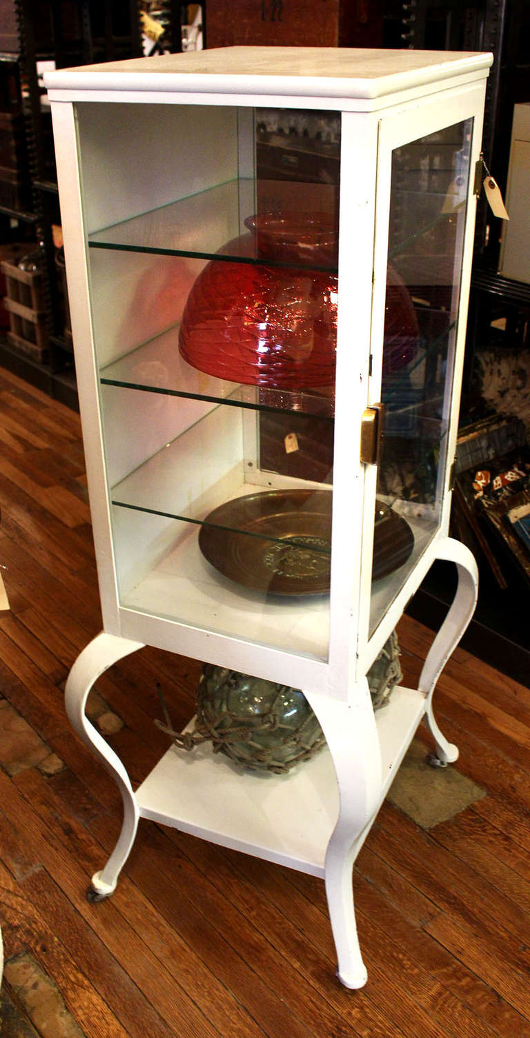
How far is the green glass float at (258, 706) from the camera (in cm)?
152.1
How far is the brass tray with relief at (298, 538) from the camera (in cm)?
128.2
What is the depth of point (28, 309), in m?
3.598
